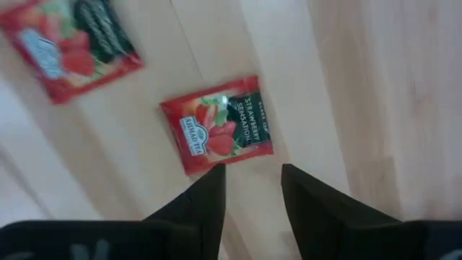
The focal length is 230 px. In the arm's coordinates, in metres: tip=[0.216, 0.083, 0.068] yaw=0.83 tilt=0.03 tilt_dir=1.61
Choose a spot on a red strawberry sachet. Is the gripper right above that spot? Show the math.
Red strawberry sachet: pixel (217, 115)
Spot straight below the gripper: (243, 122)
Gap right in the image ≈ -0.021 m
Gap up in the image ≈ 0.005 m
Image right, in the arm's axes = (cos(yaw), sin(yaw)) = (cos(0.83), sin(0.83)) = (0.675, 0.738)
Image up, in the arm's axes = (-sin(yaw), cos(yaw)) = (-0.738, 0.675)
Move = gap right × image right + gap up × image up = -0.021 × (0.675, 0.738) + 0.005 × (-0.738, 0.675) = (-0.018, -0.012) m
Goal = tip + move = (0.216, 0.083) + (-0.018, -0.012) = (0.198, 0.071) m
Distance to move = √((-0.018)² + (-0.012)²) = 0.022 m
Lined up (within 0.02 m)? 0.022 ≥ 0.02, so no
